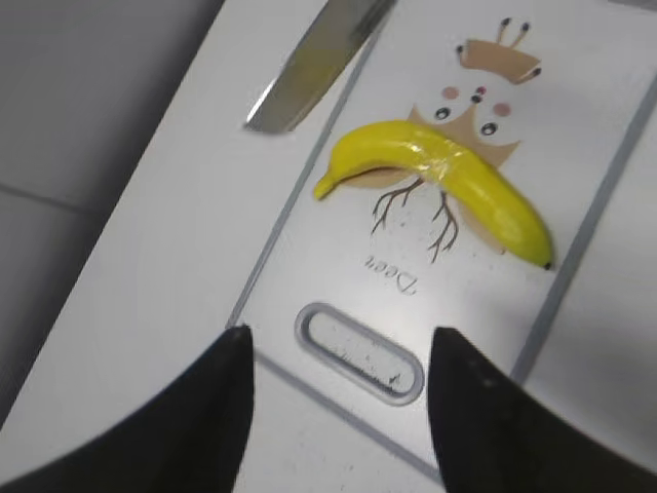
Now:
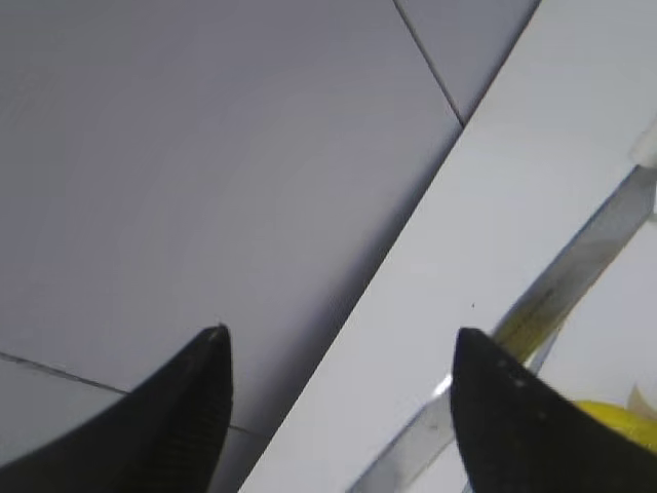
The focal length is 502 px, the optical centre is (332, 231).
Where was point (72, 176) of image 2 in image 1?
out of view
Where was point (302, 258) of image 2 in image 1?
[119, 25]
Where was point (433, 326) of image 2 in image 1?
[260, 86]
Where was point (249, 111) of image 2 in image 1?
out of view
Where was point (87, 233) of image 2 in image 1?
out of view
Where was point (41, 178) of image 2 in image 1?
out of view
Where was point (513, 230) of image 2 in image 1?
out of view
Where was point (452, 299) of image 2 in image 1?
[276, 59]
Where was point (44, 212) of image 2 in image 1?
out of view
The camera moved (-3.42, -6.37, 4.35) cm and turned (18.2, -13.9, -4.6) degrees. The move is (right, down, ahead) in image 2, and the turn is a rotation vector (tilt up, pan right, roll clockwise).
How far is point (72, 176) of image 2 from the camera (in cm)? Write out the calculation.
Match in image 1: out of view, so can't triangulate
Depth by eye ~ 33.2 cm
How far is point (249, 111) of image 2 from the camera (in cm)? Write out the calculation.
Match in image 1: out of view, so can't triangulate
Depth by eye ~ 39.7 cm
